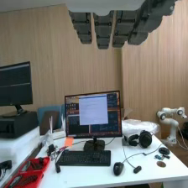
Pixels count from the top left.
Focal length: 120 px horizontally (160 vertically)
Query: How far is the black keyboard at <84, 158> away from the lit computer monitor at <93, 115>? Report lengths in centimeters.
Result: 29.6 cm or so.
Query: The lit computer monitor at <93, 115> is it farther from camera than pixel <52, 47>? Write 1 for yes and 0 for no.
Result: 0
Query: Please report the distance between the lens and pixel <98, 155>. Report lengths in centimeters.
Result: That's 96.1 cm.
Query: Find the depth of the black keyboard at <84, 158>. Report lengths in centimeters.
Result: Roughly 94.8 cm from the viewpoint.
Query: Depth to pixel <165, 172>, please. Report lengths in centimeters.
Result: I'd say 75.4 cm.
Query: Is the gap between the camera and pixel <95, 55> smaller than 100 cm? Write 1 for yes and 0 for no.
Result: 0
